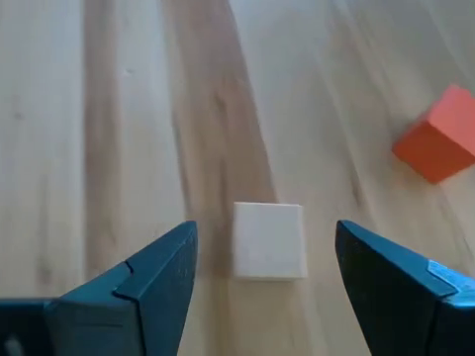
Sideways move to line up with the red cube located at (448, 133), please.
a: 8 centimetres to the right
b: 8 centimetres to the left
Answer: a
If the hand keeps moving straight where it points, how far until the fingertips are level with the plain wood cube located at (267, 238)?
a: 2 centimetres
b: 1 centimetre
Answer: a
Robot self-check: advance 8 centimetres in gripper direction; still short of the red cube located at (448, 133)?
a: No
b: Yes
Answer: a
